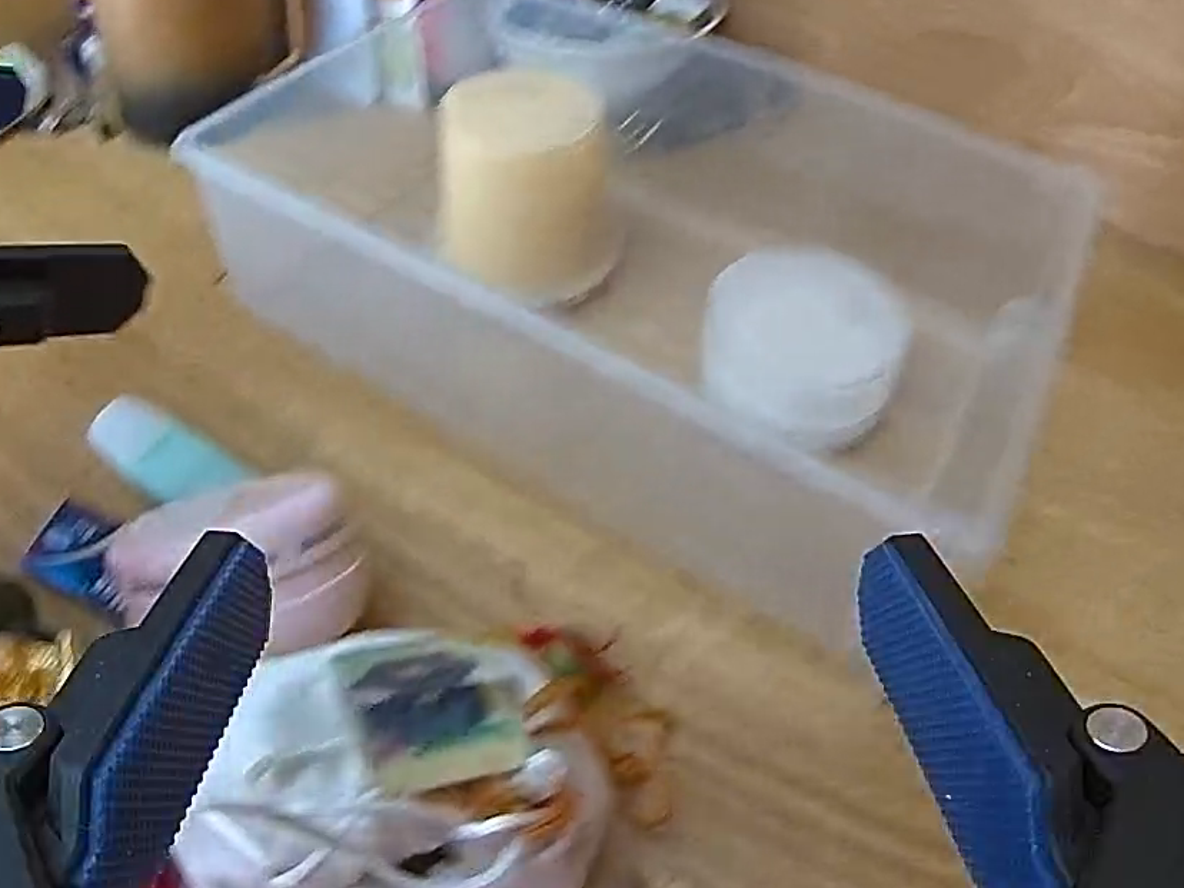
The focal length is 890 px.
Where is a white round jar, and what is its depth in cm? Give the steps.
Position in the image: (804, 343)
Edge pixels: (709, 298), (895, 388)
Size in the image = √((895 - 709)² + (388 - 298)²) = 207 px
Real size ≈ 6.3 cm
Distance = focal length · real size / size in the image = 890 · 6.3 / 207 = 27.1 cm
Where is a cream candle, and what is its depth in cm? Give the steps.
Position in the image: (525, 193)
Edge pixels: (438, 189), (614, 189)
Size in the image = 614 - 438 = 176 px
Real size ≈ 5.7 cm
Distance = focal length · real size / size in the image = 890 · 5.7 / 176 = 28.8 cm
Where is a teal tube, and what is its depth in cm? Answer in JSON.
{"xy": [168, 451], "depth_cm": 24.6}
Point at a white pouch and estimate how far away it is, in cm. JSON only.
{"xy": [403, 801], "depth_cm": 12.1}
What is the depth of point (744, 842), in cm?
18.0
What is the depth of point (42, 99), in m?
0.413
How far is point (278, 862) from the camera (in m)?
0.122
